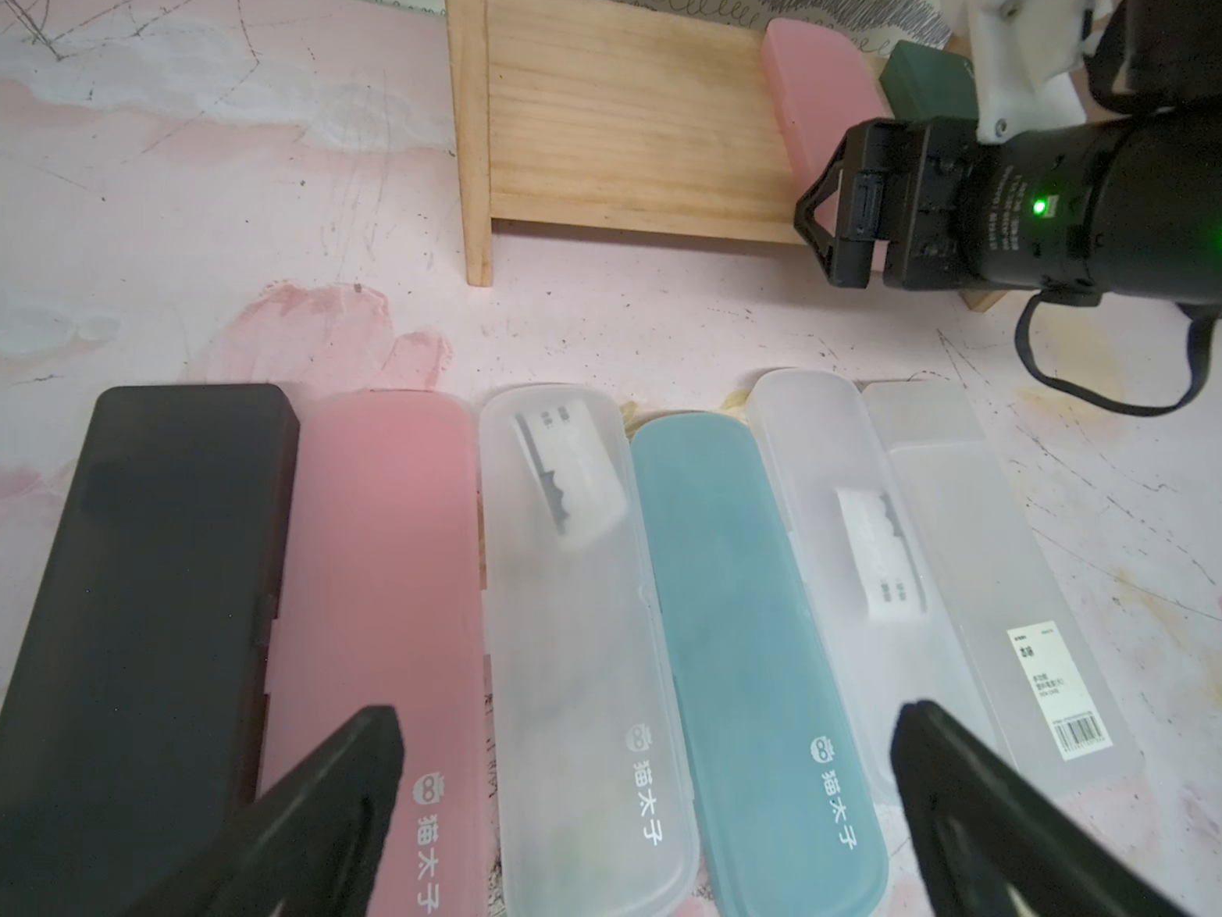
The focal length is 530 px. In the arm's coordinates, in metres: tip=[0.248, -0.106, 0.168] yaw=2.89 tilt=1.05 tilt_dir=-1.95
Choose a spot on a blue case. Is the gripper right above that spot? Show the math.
Blue case: at (795, 847)
Where the gripper would land: (573, 764)
Error right in the picture ~ 0.091 m
Error up in the picture ~ -0.026 m
Picture right, in the arm's axes = (cos(yaw), sin(yaw)) = (cos(2.89), sin(2.89)) = (-0.969, 0.249)
Picture up, in the arm's axes = (-sin(yaw), cos(yaw)) = (-0.249, -0.969)
Move = error right * picture right + error up * picture up = 0.091 * (-0.969, 0.249) + (-0.026) * (-0.249, -0.969) = (-0.082, 0.048) m
Target = tip + move = (0.248, -0.106) + (-0.082, 0.048) = (0.166, -0.058) m
Length of the move = sqrt((-0.082)**2 + 0.048**2) = 0.095 m
Lined up (within 0.02 m)? 0.095 >= 0.02, so no
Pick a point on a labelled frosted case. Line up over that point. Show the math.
Labelled frosted case: at (592, 762)
Where the gripper would land: (573, 764)
Error right in the picture ~ 0.007 m
Error up in the picture ~ 0.001 m
Picture right, in the arm's axes = (cos(yaw), sin(yaw)) = (cos(2.89), sin(2.89)) = (-0.969, 0.249)
Picture up, in the arm's axes = (-sin(yaw), cos(yaw)) = (-0.249, -0.969)
Move = error right * picture right + error up * picture up = 0.007 * (-0.969, 0.249) + 0.001 * (-0.249, -0.969) = (-0.007, 0.001) m
Target = tip + move = (0.248, -0.106) + (-0.007, 0.001) = (0.241, -0.105) m
Length of the move = sqrt((-0.007)**2 + 0.001**2) = 0.007 m
Lined up already (within 0.02 m)? 0.007 < 0.02, so yes
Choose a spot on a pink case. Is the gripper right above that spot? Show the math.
Pink case: at (379, 609)
Where the gripper would land: (573, 764)
Error right in the picture ~ -0.083 m
Error up in the picture ~ 0.051 m
Picture right, in the arm's axes = (cos(yaw), sin(yaw)) = (cos(2.89), sin(2.89)) = (-0.969, 0.249)
Picture up, in the arm's axes = (-sin(yaw), cos(yaw)) = (-0.249, -0.969)
Move = error right * picture right + error up * picture up = -0.083 * (-0.969, 0.249) + 0.051 * (-0.249, -0.969) = (0.068, -0.070) m
Target = tip + move = (0.248, -0.106) + (0.068, -0.070) = (0.316, -0.176) m
Length of the move = sqrt(0.068**2 + (-0.070)**2) = 0.098 m
Lined up (within 0.02 m)? 0.098 >= 0.02, so no
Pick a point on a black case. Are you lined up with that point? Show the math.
Black case: at (123, 758)
Where the gripper would land: (573, 764)
Error right in the picture ~ -0.151 m
Error up in the picture ~ 0.000 m
Picture right, in the arm's axes = (cos(yaw), sin(yaw)) = (cos(2.89), sin(2.89)) = (-0.969, 0.249)
Picture up, in the arm's axes = (-sin(yaw), cos(yaw)) = (-0.249, -0.969)
Move = error right * picture right + error up * picture up = -0.151 * (-0.969, 0.249) + 0.000 * (-0.249, -0.969) = (0.146, -0.038) m
Target = tip + move = (0.248, -0.106) + (0.146, -0.038) = (0.394, -0.144) m
Length of the move = sqrt(0.146**2 + (-0.038)**2) = 0.151 m
Lined up (within 0.02 m)? 0.151 >= 0.02, so no
